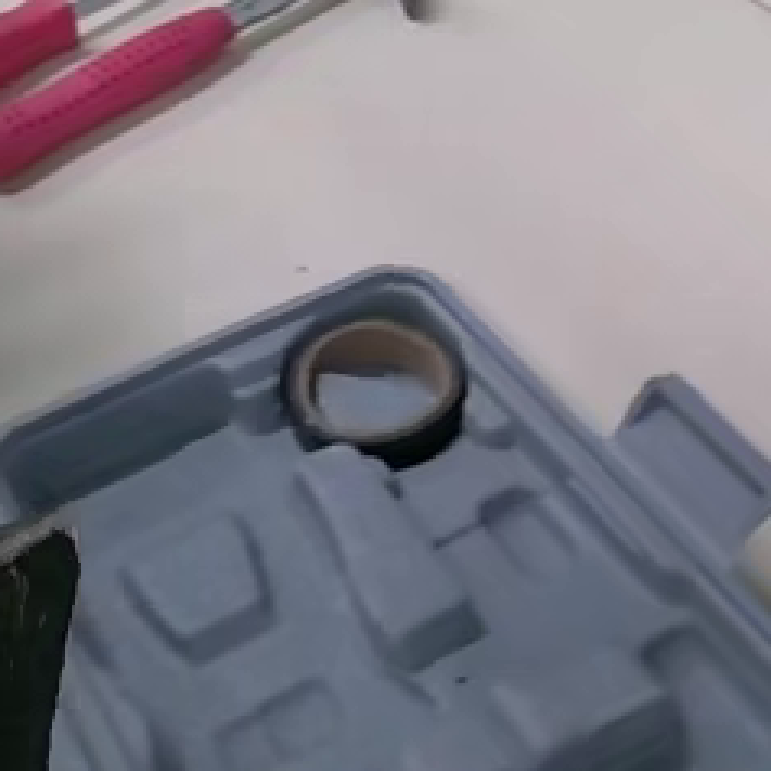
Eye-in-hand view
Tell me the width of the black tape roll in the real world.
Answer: Around 44 millimeters across.
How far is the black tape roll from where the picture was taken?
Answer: The depth is 307 millimeters.
